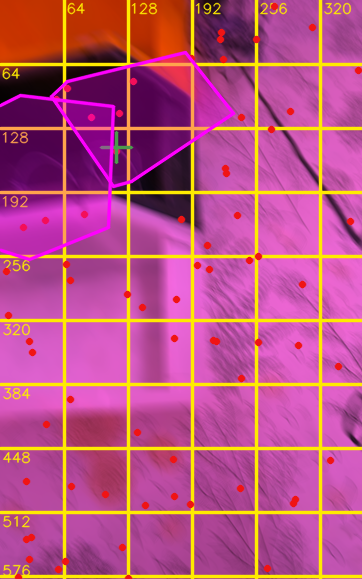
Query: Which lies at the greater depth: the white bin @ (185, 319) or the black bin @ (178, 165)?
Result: the black bin
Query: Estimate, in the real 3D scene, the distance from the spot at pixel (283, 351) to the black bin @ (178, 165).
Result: approximately 0.150 m
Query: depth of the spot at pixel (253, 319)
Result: approximately 0.233 m
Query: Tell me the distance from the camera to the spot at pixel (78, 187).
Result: approximately 0.210 m
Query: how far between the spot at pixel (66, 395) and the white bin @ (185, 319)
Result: approximately 0.075 m
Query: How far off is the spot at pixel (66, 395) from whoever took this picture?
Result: approximately 0.168 m
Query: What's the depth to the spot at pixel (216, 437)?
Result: approximately 0.211 m
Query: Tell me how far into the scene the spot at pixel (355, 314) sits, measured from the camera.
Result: approximately 0.216 m
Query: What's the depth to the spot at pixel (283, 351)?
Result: approximately 0.220 m
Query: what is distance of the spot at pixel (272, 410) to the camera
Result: approximately 0.208 m
